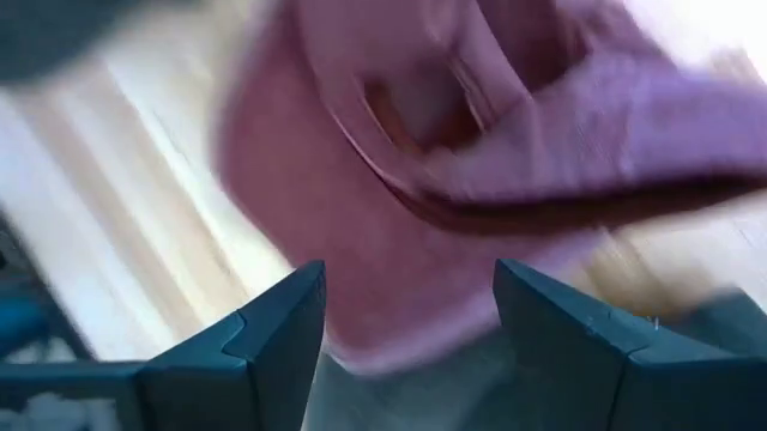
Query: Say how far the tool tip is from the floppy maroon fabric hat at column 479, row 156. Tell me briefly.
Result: The floppy maroon fabric hat at column 479, row 156 sits 9.1 cm from the gripper's fingertips.
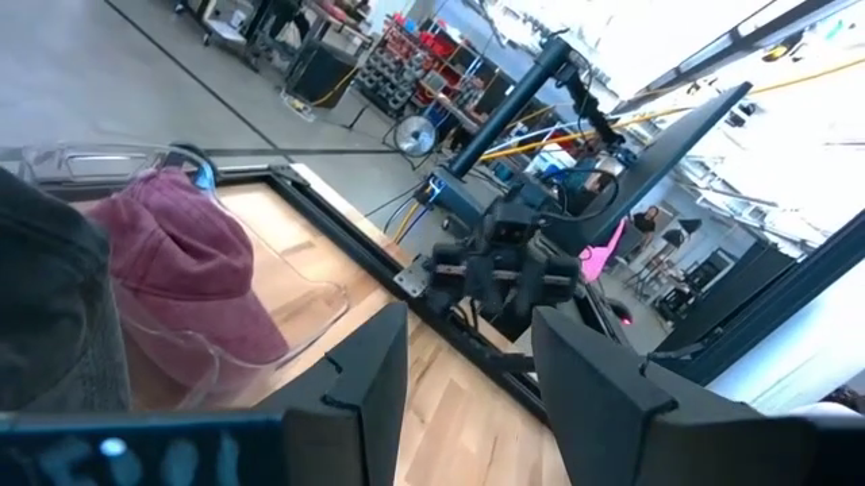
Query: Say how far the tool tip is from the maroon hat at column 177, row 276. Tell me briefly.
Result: The maroon hat at column 177, row 276 sits 31.7 cm from the gripper's fingertips.
